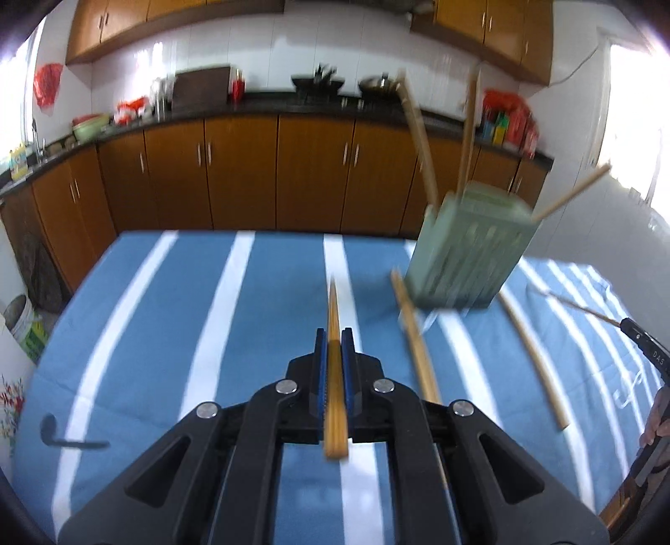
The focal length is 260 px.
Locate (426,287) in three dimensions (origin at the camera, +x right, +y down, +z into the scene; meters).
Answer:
(0.102, 0.015, 0.275)

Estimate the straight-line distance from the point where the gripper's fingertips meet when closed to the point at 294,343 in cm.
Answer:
11.7

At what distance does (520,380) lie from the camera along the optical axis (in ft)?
0.709

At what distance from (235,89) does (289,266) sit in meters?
1.596

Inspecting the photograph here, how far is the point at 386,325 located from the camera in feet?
0.881

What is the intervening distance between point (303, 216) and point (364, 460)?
136.3cm

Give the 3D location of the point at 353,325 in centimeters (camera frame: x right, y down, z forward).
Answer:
(1.9, 5.4, 26.3)

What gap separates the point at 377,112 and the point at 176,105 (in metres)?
1.331

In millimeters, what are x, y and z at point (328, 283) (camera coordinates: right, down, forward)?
(-8, 12, 310)

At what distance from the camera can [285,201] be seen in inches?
52.91

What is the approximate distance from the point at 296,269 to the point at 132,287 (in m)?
0.223

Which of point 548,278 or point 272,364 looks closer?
point 272,364

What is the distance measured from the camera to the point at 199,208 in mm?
1282

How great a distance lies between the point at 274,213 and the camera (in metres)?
1.383

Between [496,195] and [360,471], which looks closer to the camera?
[360,471]

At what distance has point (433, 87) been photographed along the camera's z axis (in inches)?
55.95

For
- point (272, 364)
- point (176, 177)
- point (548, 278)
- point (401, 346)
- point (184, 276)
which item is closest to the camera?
point (272, 364)

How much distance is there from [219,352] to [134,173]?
1.465 meters

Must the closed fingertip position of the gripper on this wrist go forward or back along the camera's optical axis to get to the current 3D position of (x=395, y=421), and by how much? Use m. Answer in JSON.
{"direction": "back", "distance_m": 0.069}

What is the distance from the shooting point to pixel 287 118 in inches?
41.55

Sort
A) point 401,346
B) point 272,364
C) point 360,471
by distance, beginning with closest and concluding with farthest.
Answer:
point 360,471
point 272,364
point 401,346

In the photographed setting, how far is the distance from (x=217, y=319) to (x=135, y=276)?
15.7cm

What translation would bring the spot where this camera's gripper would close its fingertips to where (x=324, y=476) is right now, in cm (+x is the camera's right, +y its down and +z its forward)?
(-0.7, 11.3, 1.3)

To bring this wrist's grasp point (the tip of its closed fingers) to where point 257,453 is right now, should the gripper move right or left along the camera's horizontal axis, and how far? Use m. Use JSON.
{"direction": "left", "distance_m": 0.018}

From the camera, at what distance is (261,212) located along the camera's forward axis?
1.365 m

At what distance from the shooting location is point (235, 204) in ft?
4.295

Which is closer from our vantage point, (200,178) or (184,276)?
(184,276)
